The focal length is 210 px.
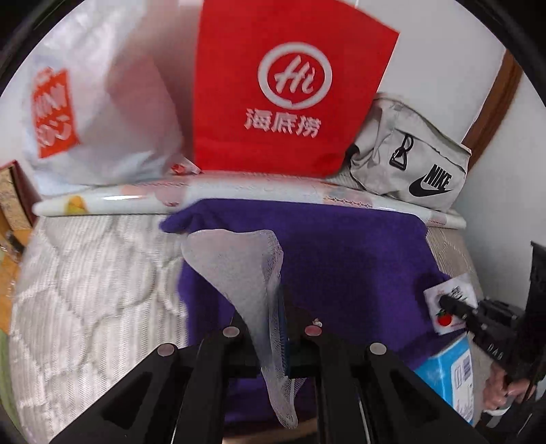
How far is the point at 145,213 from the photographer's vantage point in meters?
0.218

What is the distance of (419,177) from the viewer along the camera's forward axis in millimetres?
288

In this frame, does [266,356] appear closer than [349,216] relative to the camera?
Yes

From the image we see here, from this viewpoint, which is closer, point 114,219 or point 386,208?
point 114,219

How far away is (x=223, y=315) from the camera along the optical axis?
0.588 feet

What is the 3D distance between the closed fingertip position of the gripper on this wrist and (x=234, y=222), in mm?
106

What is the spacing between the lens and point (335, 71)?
17.7 cm

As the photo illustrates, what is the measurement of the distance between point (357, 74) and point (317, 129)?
9.7cm

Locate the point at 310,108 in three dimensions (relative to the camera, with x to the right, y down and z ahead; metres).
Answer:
(0.050, -0.157, 0.218)

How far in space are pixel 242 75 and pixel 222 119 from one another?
0.062m

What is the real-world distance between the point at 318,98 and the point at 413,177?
0.216m

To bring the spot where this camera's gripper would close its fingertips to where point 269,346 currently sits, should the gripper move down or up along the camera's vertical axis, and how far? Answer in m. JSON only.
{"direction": "down", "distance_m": 0.026}

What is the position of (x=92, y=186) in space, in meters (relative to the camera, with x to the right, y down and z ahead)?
(-0.217, -0.062, 0.182)

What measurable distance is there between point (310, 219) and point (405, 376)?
8.09 inches

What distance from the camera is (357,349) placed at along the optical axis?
0.225 feet

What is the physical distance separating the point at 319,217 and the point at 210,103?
189mm

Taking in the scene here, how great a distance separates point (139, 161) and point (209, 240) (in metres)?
0.153

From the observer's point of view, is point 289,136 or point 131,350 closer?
point 131,350

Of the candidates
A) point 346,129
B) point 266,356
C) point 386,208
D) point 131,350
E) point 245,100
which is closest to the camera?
point 266,356

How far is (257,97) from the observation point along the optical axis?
0.202 meters

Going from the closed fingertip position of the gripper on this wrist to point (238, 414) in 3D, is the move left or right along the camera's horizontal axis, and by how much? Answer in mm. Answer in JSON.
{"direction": "left", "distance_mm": 22}

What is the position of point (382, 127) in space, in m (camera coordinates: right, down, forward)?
(0.178, -0.174, 0.264)

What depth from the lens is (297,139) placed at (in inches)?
10.09

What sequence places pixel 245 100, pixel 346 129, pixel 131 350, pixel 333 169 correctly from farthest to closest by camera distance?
pixel 333 169, pixel 346 129, pixel 245 100, pixel 131 350

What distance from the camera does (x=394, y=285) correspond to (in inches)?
9.54

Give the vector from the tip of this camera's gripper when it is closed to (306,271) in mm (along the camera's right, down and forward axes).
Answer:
(40, 2, 95)

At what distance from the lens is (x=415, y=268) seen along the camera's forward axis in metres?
0.259
